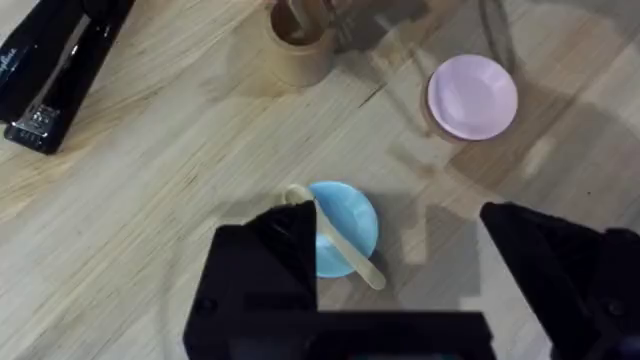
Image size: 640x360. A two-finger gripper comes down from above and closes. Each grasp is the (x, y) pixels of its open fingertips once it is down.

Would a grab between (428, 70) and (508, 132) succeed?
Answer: Yes

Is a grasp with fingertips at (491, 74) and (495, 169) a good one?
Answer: No

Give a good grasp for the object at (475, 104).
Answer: [[433, 66], [504, 136]]

